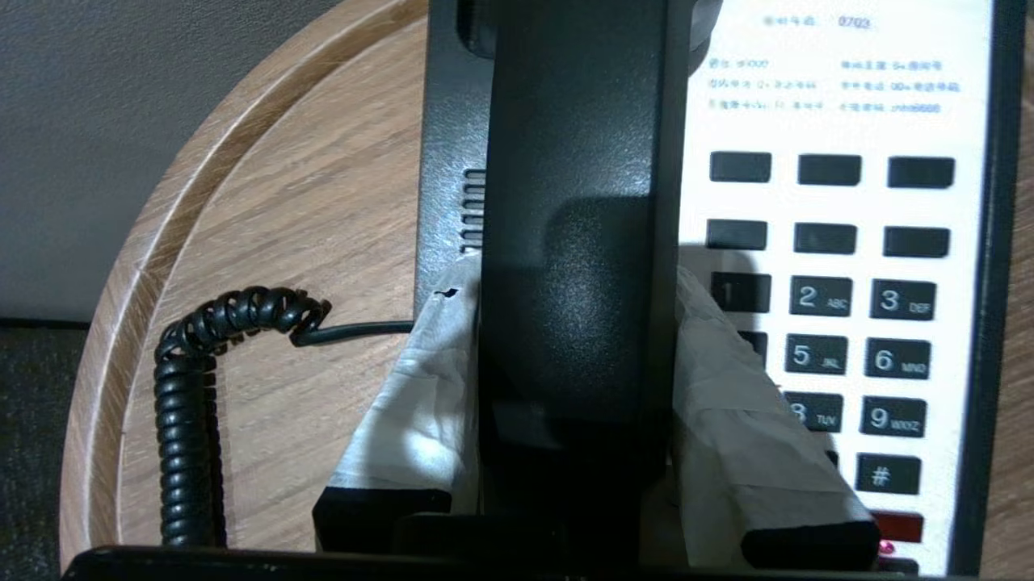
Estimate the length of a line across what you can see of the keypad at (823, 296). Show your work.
True size ~ 1.5 cm
Edges: (791, 295), (851, 297)
Apparent size = sqrt((851 - 791)**2 + (297 - 295)**2) = 60 px
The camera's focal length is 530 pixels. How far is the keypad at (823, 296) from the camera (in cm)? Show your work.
Distance from the camera = focal length * true size / apparent size = 530 * 1.5 / 60 = 13.2 cm
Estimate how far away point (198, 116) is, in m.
0.36
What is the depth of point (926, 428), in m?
0.13
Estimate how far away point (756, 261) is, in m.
0.13
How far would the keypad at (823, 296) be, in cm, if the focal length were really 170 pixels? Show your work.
Distance from the camera = focal length * true size / apparent size = 170 * 1.5 / 60 = 4.2 cm
